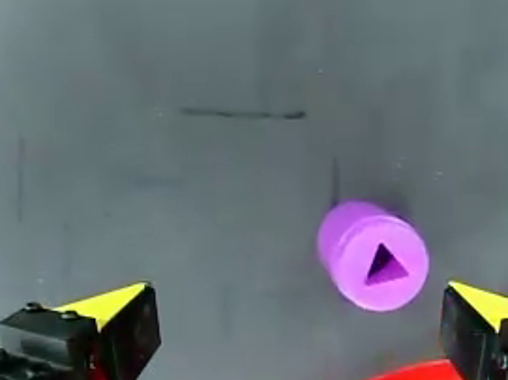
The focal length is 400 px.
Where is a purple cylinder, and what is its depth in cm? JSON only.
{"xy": [375, 259], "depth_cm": 12.7}
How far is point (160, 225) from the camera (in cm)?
16.7
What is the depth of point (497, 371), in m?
0.071
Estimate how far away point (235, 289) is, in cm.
16.7
